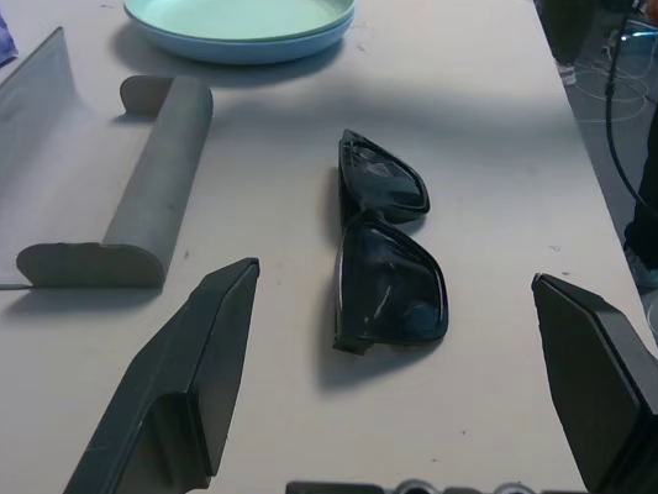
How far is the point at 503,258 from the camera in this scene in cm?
24.9

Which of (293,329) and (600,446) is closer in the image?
(600,446)

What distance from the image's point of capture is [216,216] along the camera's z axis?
0.26m

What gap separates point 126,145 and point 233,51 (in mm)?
116

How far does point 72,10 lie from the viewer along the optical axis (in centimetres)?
46.6

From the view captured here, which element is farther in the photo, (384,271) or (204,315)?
(384,271)

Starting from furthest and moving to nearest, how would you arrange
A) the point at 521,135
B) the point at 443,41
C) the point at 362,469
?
the point at 443,41 → the point at 521,135 → the point at 362,469

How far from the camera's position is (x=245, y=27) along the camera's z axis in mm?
436

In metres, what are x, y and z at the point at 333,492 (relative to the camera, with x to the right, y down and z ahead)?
(0.001, 0.031, 0.060)

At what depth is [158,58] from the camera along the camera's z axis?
0.40 metres

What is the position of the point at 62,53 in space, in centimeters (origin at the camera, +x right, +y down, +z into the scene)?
(-15.8, -11.5, 29.9)

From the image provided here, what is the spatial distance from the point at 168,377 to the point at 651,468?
8.2 cm

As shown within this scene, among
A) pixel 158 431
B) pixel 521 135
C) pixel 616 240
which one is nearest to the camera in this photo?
pixel 158 431

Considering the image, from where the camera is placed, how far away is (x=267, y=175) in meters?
0.29

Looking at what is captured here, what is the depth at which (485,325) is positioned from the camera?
0.714ft

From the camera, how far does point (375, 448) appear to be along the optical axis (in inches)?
6.92

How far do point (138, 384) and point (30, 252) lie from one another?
0.16 metres

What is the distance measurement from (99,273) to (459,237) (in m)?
0.18

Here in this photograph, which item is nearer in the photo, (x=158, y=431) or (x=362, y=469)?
(x=158, y=431)

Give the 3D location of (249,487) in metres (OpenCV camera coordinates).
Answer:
(-0.027, 0.083, 0.166)

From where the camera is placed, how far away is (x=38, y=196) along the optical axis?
266mm

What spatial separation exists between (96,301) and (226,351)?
0.478 feet

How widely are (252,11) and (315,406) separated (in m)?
0.40
